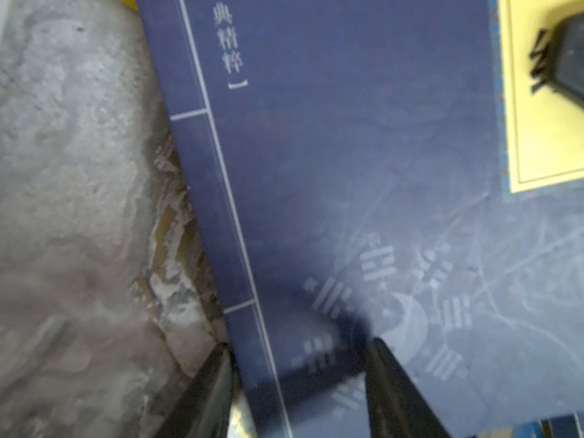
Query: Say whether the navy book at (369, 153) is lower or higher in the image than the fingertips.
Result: Higher.
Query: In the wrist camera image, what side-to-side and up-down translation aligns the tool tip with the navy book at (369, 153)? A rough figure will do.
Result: Right by 2 cm, up by 5 cm.
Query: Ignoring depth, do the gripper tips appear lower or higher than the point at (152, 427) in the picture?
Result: Higher.
